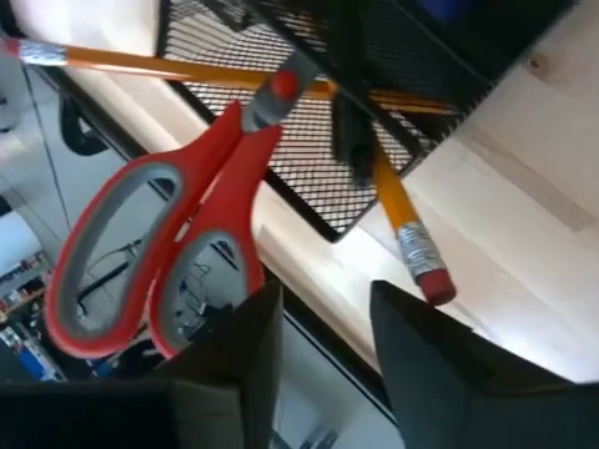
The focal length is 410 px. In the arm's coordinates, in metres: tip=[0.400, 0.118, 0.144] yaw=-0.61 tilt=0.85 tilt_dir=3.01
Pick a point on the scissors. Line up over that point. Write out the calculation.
Scissors: at (169, 231)
Where the gripper would land: (522, 136)
Error right in the picture ≈ -0.056 m
Error up in the picture ≈ -0.002 m
Picture right, in the arm's axes = (cos(yaw), sin(yaw)) = (cos(-0.61), sin(-0.61)) = (0.820, -0.573)
Picture up, in the arm's axes = (-sin(yaw), cos(yaw)) = (0.573, 0.820)
Move = error right × picture right + error up × picture up = -0.056 × (0.820, -0.573) + (-0.002) × (0.573, 0.820) = (-0.047, 0.030) m
New position = tip + move = (0.400, 0.118) + (-0.047, 0.030) = (0.353, 0.148) m
Length of the move = √((-0.047)² + 0.030²) = 0.056 m
Lined up before moving (within 0.02 m)? 0.056 ≥ 0.02, so no
